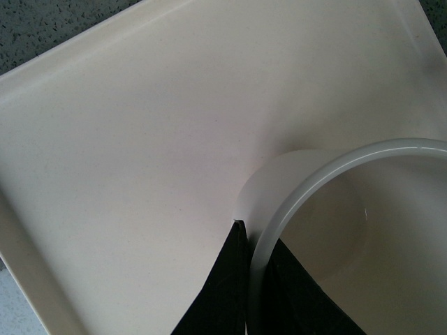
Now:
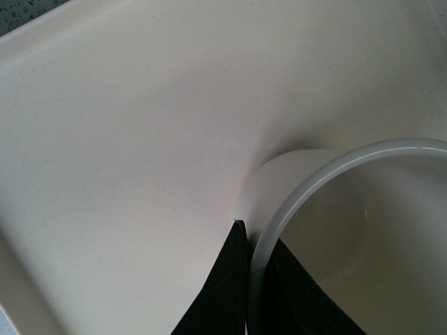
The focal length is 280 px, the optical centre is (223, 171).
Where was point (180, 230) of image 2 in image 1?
[185, 229]
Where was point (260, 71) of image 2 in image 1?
[256, 86]
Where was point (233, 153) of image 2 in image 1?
[232, 159]
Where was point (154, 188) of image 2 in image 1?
[161, 191]
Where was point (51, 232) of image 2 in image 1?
[69, 231]
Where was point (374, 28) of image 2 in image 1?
[357, 47]
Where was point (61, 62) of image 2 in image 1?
[79, 79]
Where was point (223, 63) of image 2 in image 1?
[223, 79]
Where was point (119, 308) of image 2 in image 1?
[130, 300]
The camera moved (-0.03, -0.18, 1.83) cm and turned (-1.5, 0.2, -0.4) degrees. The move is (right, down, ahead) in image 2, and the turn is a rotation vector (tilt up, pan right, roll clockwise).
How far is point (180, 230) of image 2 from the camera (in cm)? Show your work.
Match in image 1: (185, 229)
Lens distortion: small
With the camera's turn undone = (185, 229) rotated by (1.5, -0.2, 0.4) degrees = (184, 221)
Parallax in y = 221 - 230 = -9 px, too small to triangulate
Depth ≈ 16.4 cm
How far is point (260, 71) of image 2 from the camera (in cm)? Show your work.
Match in image 1: (256, 86)
Lens distortion: small
With the camera's turn undone = (256, 86) rotated by (1.5, -0.2, 0.4) degrees = (256, 78)
Parallax in y = 78 - 71 = 7 px, too small to triangulate
Depth ≈ 16.4 cm
